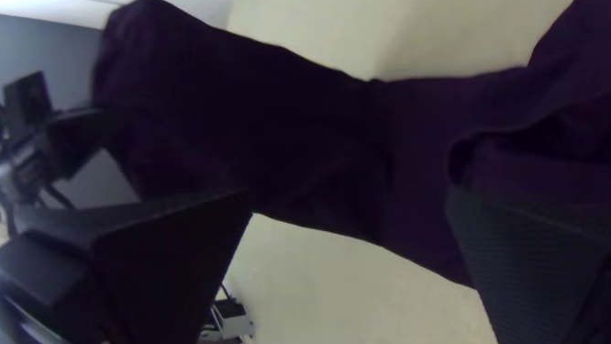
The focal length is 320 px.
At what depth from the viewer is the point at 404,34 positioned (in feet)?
0.91

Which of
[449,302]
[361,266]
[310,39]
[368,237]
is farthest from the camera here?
[310,39]

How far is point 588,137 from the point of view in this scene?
116mm

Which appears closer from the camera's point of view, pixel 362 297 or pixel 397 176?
pixel 397 176

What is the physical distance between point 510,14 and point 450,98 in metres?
0.09

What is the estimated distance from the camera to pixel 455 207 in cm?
9.2

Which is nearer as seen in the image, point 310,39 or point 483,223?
point 483,223

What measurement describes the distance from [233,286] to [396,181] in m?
0.51

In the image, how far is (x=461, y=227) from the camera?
9.0 centimetres

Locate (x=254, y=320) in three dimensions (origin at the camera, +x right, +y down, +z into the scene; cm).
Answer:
(-10.8, 29.7, 57.2)

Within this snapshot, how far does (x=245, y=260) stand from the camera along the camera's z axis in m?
0.58

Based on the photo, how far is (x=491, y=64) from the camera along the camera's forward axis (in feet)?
0.67

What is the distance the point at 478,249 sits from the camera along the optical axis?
0.264 feet

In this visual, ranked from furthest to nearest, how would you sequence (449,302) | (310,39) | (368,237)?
(310,39), (368,237), (449,302)

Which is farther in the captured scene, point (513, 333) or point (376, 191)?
point (376, 191)

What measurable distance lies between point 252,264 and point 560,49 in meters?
0.55

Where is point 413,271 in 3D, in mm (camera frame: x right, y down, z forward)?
(97, 97, 274)

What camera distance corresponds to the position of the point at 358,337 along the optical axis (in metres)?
0.34

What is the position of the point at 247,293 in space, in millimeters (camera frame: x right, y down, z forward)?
(-119, 241, 586)

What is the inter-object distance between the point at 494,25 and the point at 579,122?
0.407 feet

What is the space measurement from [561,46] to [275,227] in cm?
43.3

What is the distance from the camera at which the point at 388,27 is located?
292mm

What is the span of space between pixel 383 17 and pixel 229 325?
591mm
